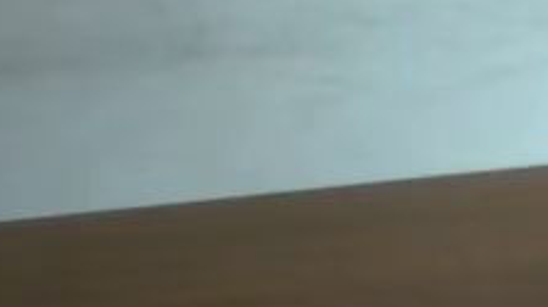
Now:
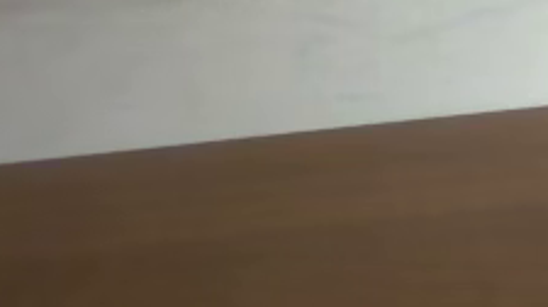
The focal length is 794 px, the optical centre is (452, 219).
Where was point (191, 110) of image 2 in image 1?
[199, 168]
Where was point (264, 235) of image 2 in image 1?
[271, 297]
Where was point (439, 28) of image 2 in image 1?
[444, 89]
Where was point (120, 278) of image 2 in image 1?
out of view
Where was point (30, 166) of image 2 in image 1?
[40, 222]
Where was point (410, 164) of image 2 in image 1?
[415, 224]
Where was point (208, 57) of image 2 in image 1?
[217, 117]
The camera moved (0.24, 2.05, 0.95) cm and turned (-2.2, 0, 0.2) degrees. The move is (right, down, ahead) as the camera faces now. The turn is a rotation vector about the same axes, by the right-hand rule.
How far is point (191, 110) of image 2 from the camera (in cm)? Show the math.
Same point in image 1: (199, 168)
Lens distortion: small
Corrected for the turn = (199, 168) rotated by (2.2, 0, -0.2) degrees = (198, 138)
Disparity in y = 138 - 110 = 28 px
Pixels from centre = 138 - 219 = -81 px
Depth = (focal length × move down - pixels from centre × move ahead) / disparity = (794 × 2.05 - (-81) × 0.95) / 28 = (1627.7 - (-76.95)) / 28 = 1704.65 / 28 = 60.9 cm
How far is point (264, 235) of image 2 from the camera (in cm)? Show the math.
Same point in image 1: (271, 297)
Lens distortion: small
Corrected for the turn = (271, 297) rotated by (2.2, 0, -0.2) degrees = (272, 267)
Disparity in y = 267 - 235 = 32 px
Pixels from centre = 267 - 219 = 48 px
Depth = (focal length × move down - pixels from centre × move ahead) / disparity = (794 × 2.05 - 48 × 0.95) / 32 = (1627.7 - 45.6) / 32 = 1582.1 / 32 = 49.4 cm
